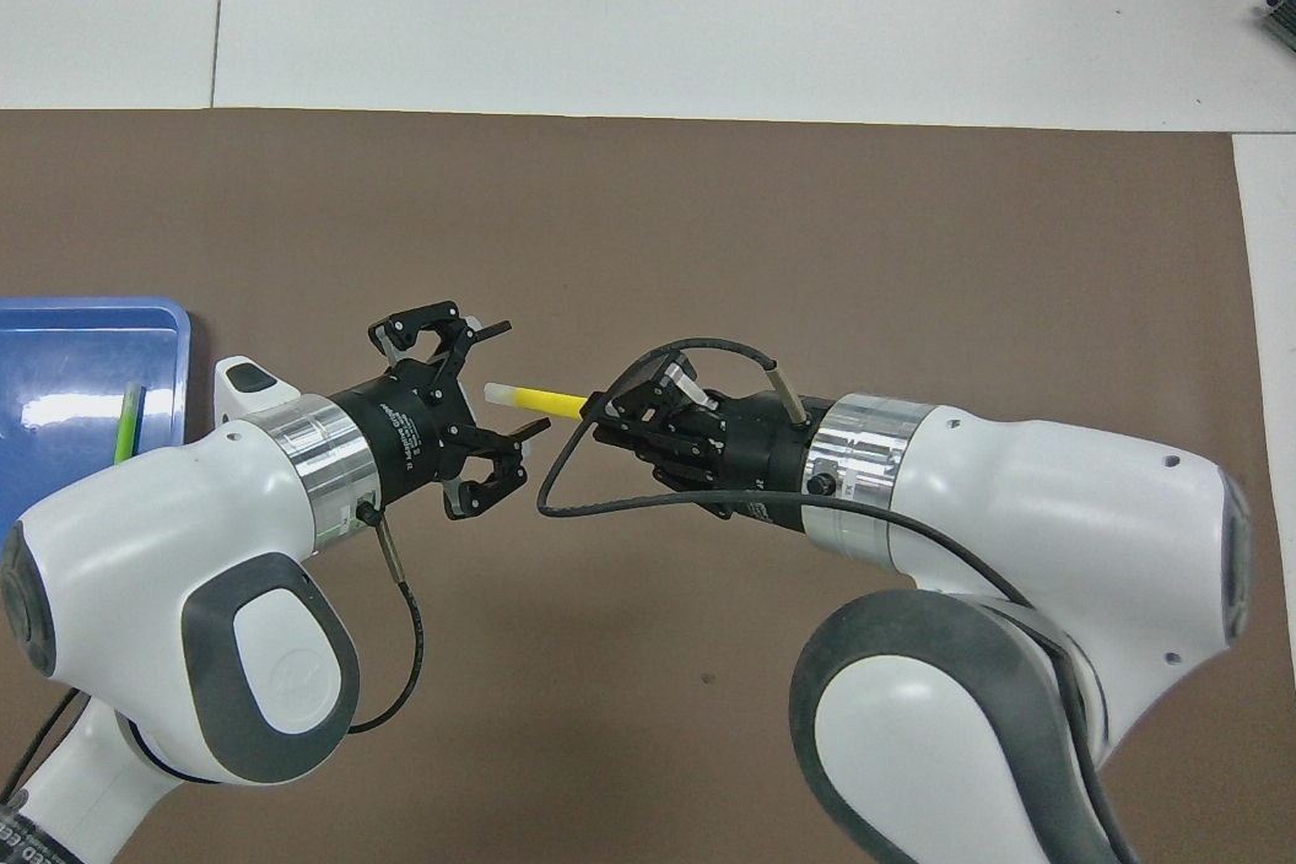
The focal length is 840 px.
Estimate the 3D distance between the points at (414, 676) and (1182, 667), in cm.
66.6
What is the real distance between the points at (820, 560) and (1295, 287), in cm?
60.8
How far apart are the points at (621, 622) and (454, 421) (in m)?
0.376
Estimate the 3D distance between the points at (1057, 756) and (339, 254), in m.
0.811
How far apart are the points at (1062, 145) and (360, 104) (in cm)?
78.0
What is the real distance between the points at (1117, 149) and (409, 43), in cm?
79.7
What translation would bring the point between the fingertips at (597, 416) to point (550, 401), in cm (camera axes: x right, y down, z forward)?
-3.3, -1.1, 2.1
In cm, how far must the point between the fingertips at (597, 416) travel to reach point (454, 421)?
9.9
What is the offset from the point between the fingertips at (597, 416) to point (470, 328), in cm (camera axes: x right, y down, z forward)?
-8.8, -6.2, 0.2
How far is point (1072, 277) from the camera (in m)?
0.918
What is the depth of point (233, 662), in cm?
39.1
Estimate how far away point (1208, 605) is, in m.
0.322
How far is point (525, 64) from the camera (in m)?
0.941
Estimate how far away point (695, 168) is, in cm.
92.9
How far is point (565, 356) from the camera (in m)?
0.897
